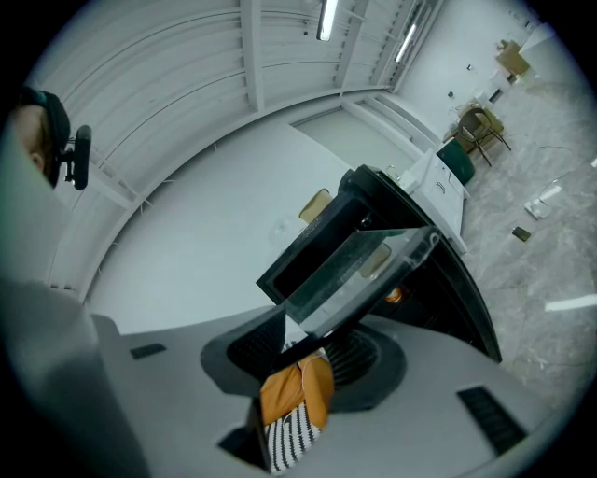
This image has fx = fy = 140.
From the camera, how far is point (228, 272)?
Looks like 100.8 cm.
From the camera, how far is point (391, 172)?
Looks like 149.0 cm.
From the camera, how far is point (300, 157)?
Looks like 142.0 cm.
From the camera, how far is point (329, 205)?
Looks like 33.7 cm.
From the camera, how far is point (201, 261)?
Looks like 100.8 cm.
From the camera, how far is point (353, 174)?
Looks like 28.6 cm.
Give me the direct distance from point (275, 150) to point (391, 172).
Around 141.7 cm, point to point.
